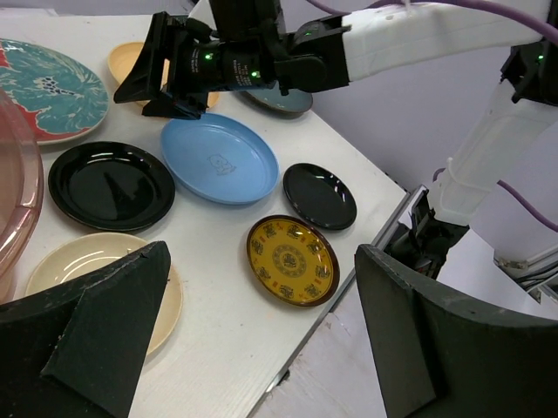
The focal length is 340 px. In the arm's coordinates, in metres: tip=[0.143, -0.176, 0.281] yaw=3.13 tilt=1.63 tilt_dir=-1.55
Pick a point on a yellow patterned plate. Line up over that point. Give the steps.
Yellow patterned plate: pixel (291, 257)
Going straight down, the gripper lands at: (147, 401)
Offset right in the picture ≈ 0.157 m
Offset up in the picture ≈ 0.214 m
Picture right, in the arm's axes = (cos(yaw), sin(yaw)) = (cos(3.13), sin(3.13)) = (-1.000, 0.012)
Picture up, in the arm's axes = (-sin(yaw), cos(yaw)) = (-0.012, -1.000)
Move = offset right · picture right + offset up · picture up = 0.157 · (-1.000, 0.012) + 0.214 · (-0.012, -1.000) = (-0.160, -0.212) m
Goal = tip + move = (0.143, -0.176) + (-0.160, -0.212) = (-0.017, -0.388) m
Length of the move = √((-0.160)² + (-0.212)²) = 0.266 m
Lined up already (within 0.02 m)? 0.266 ≥ 0.02, so no
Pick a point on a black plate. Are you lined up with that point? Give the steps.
Black plate: pixel (111, 186)
Going straight down, the gripper lands at: (147, 401)
Offset right in the picture ≈ -0.111 m
Offset up in the picture ≈ 0.238 m
Picture right, in the arm's axes = (cos(yaw), sin(yaw)) = (cos(3.13), sin(3.13)) = (-1.000, 0.012)
Picture up, in the arm's axes = (-sin(yaw), cos(yaw)) = (-0.012, -1.000)
Move = offset right · picture right + offset up · picture up = -0.111 · (-1.000, 0.012) + 0.238 · (-0.012, -1.000) = (0.108, -0.239) m
Goal = tip + move = (0.143, -0.176) + (0.108, -0.239) = (0.251, -0.415) m
Length of the move = √(0.108² + (-0.239)²) = 0.262 m
Lined up (within 0.02 m)? 0.262 ≥ 0.02, so no
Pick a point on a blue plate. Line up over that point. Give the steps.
Blue plate: pixel (215, 156)
Going straight down, the gripper lands at: (147, 401)
Offset right in the picture ≈ 0.016 m
Offset up in the picture ≈ 0.372 m
Picture right, in the arm's axes = (cos(yaw), sin(yaw)) = (cos(3.13), sin(3.13)) = (-1.000, 0.012)
Picture up, in the arm's axes = (-sin(yaw), cos(yaw)) = (-0.012, -1.000)
Move = offset right · picture right + offset up · picture up = 0.016 · (-1.000, 0.012) + 0.372 · (-0.012, -1.000) = (-0.020, -0.372) m
Goal = tip + move = (0.143, -0.176) + (-0.020, -0.372) = (0.123, -0.548) m
Length of the move = √((-0.020)² + (-0.372)²) = 0.373 m
Lined up already (within 0.02 m)? 0.373 ≥ 0.02, so no
